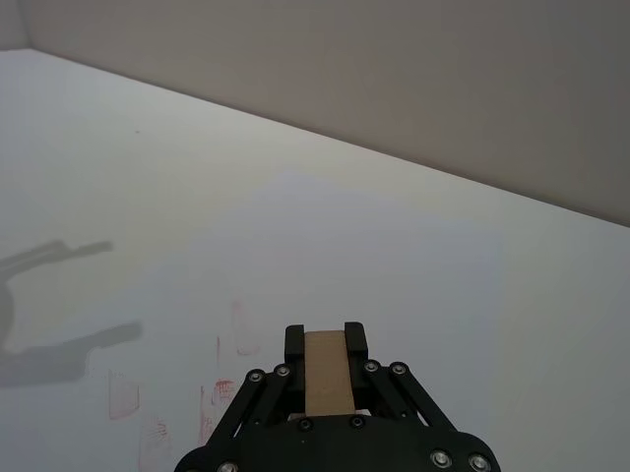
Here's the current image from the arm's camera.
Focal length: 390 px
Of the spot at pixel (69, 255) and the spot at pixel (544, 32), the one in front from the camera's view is the spot at pixel (69, 255).
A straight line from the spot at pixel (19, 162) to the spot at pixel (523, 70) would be 47.1 centimeters long.
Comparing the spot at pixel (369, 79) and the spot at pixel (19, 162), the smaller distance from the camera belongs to the spot at pixel (19, 162).
